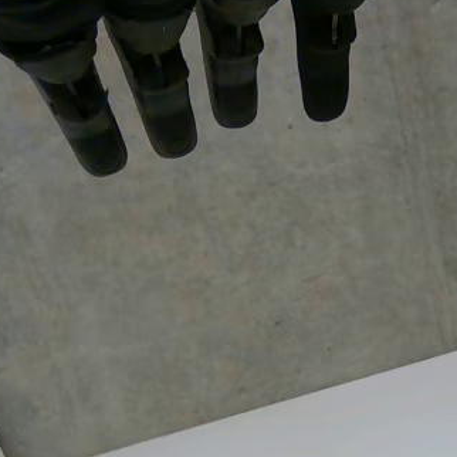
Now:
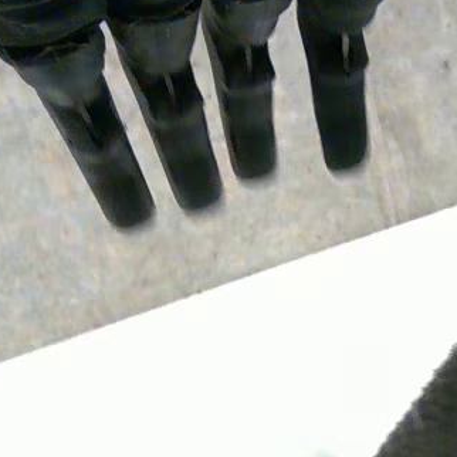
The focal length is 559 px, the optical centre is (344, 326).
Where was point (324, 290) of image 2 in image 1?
[384, 415]
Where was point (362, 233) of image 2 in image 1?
[423, 356]
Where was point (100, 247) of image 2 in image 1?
[209, 362]
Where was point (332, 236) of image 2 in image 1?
[399, 359]
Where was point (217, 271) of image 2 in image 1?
[300, 384]
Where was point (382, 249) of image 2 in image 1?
[438, 376]
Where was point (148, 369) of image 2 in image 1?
out of view
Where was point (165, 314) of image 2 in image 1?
[255, 418]
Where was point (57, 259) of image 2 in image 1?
[176, 369]
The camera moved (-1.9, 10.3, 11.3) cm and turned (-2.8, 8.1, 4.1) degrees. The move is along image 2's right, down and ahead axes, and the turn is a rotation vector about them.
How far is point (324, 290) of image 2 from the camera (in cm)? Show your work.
In image 1: (384, 415)
Lens distortion: small
Without the rotation = (384, 415) rotated by (2.8, -8.1, -4.1) degrees = (310, 387)
Disparity in y = 387 - 290 = 97 px
Pixels from centre = 387 - 326 = 61 px
Depth = (focal length × move down - pixels from centre × move ahead) / disparity = (559 × 10.3 - 61 × 11.3) / 97 = (5757.7 - 689.3) / 97 = 5068.4 / 97 = 52.3 cm
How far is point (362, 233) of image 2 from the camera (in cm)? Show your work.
In image 1: (423, 356)
Lens distortion: small
Without the rotation = (423, 356) rotated by (2.8, -8.1, -4.1) degrees = (344, 326)
Disparity in y = 326 - 233 = 93 px
Pixels from centre = 326 - 326 = 0 px
Depth = (focal length × move down - pixels from centre × move ahead) / disparity = (559 × 10.3 - 0 × 11.3) / 93 = (5757.7 - 0) / 93 = 5757.7 / 93 = 61.9 cm
